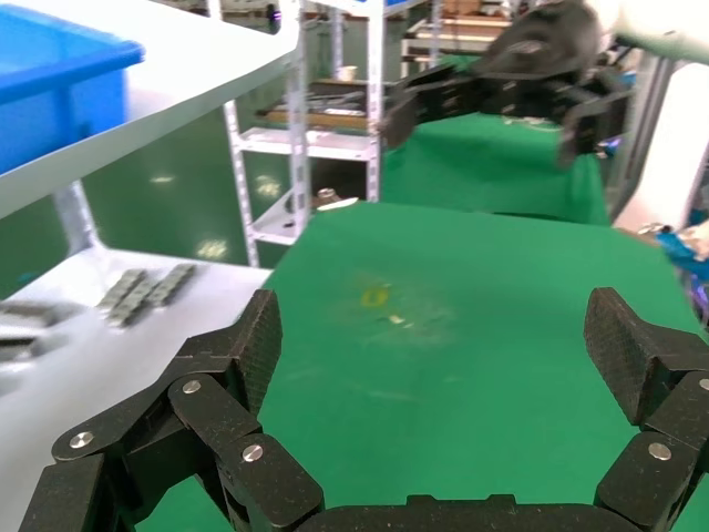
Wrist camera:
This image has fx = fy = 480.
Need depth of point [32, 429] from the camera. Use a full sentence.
Seen from the camera, point [32, 429] lies at a depth of 60.3 centimeters.

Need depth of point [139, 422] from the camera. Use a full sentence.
Seen from the camera, point [139, 422] lies at a depth of 10.3 centimeters.

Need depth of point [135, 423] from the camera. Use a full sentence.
Seen from the camera, point [135, 423] lies at a depth of 10.2 centimeters.

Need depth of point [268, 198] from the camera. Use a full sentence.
Seen from the camera, point [268, 198] lies at a depth of 255.9 centimeters.

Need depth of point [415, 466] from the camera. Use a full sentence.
Seen from the camera, point [415, 466] lies at a depth of 43.7 centimeters.

